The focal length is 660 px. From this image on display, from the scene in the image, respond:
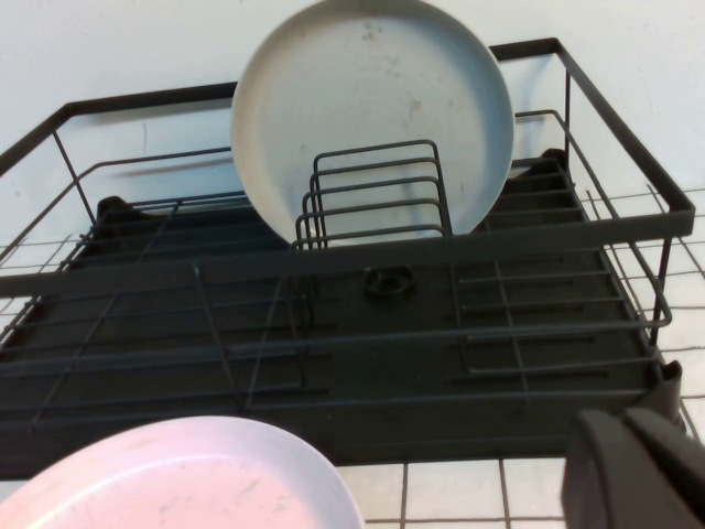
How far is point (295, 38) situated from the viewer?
0.390m

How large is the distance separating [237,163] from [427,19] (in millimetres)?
139

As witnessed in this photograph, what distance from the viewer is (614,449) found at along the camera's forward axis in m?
0.097

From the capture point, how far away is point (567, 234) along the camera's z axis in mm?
257

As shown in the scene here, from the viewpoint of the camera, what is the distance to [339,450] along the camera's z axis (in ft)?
1.056

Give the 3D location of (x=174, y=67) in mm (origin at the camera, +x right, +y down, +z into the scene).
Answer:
(-130, -158, 517)

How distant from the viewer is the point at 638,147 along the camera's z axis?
1.038 ft

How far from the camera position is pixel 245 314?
42.3 centimetres

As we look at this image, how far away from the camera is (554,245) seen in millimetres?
259

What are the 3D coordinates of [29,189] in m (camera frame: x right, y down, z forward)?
(-0.278, -0.074, 0.595)

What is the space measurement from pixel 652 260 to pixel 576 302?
0.072m

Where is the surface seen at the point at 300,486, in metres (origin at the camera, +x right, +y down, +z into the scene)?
(-0.018, 0.091, 0.283)

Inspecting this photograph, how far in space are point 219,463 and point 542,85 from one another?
0.367 meters

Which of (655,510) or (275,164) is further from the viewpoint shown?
(275,164)

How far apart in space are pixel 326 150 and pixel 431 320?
12.8 centimetres

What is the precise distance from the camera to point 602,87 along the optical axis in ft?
1.645

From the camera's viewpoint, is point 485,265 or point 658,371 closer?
point 658,371

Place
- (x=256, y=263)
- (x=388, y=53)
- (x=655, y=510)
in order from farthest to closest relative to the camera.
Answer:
1. (x=388, y=53)
2. (x=256, y=263)
3. (x=655, y=510)

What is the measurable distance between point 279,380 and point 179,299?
0.410 ft

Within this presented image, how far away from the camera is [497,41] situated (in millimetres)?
489

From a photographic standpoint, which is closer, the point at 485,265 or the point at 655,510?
the point at 655,510

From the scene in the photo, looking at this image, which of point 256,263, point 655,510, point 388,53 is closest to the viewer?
point 655,510

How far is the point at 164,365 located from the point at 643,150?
0.279 meters
